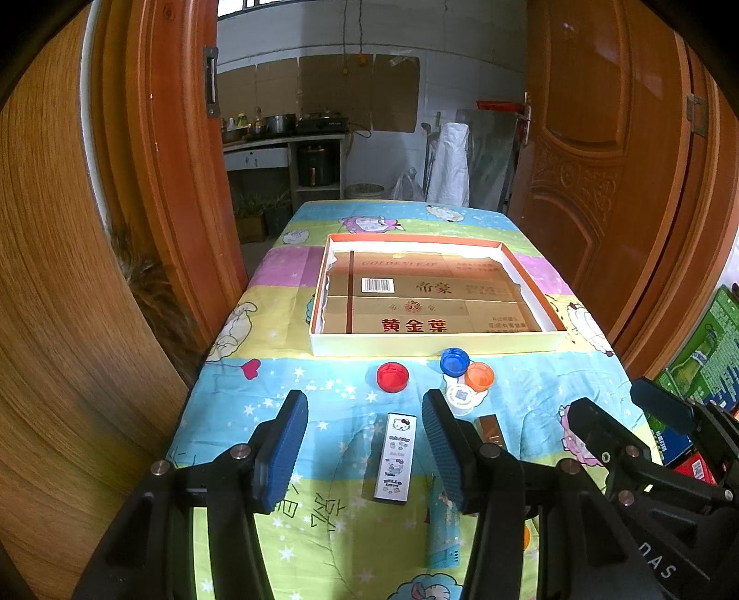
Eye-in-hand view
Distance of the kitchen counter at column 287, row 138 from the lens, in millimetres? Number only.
1408
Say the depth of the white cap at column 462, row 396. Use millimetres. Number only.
244
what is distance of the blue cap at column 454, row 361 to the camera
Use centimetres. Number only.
27.8
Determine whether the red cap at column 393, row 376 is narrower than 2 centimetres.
Nope
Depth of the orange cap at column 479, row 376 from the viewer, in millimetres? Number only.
262
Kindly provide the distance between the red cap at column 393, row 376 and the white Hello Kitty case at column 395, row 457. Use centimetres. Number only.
8.3
